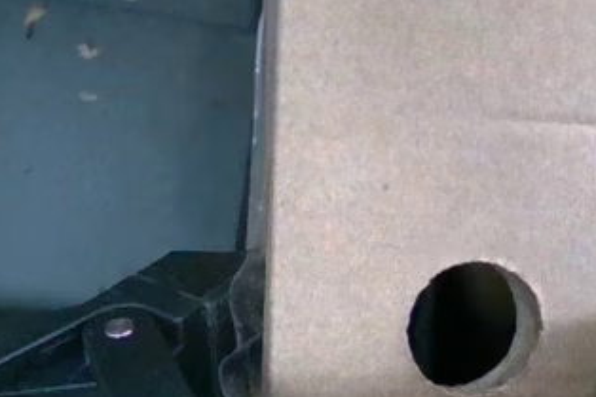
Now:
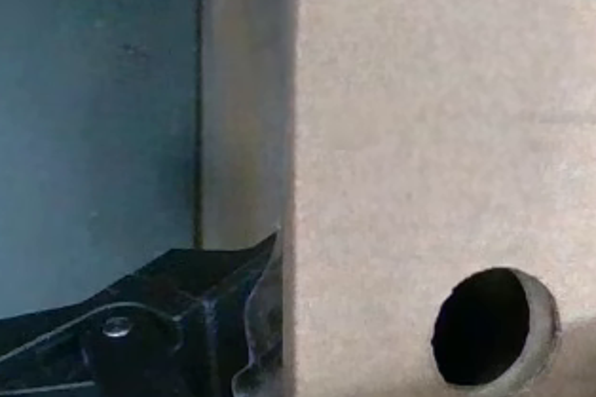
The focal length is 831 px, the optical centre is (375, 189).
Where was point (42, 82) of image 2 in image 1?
[160, 116]
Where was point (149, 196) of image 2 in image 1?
[212, 190]
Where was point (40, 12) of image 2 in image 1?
[165, 76]
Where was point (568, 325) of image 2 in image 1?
moved
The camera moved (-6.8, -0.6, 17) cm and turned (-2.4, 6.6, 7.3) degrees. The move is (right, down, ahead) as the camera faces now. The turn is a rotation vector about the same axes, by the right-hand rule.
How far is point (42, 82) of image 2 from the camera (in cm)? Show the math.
Match in image 1: (160, 116)
Lens distortion: small
Corrected for the turn = (160, 116) rotated by (2.4, -6.6, -7.3) degrees = (43, 113)
Disparity in y = 113 - 82 = 31 px
Pixels from centre = 113 - 189 = -76 px
Depth = (focal length · move down - pixels from centre · move ahead) / disparity = (831 · (-0.6) - (-76) · 17) / 31 = (-498.6 - (-1292)) / 31 = 793.4 / 31 = 25.6 cm
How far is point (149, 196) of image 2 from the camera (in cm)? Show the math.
Match in image 1: (212, 190)
Lens distortion: small
Corrected for the turn = (212, 190) rotated by (2.4, -6.6, -7.3) degrees = (109, 182)
Disparity in x = 109 - 149 = -40 px
Pixels from centre = 109 - 375 = -266 px
Depth = (focal length · move right - pixels from centre · move ahead) / disparity = (831 · (-6.8) - (-266) · 17) / (-40) = (-5650.8 - (-4522)) / (-40) = -1128.8 / (-40) = 28.2 cm
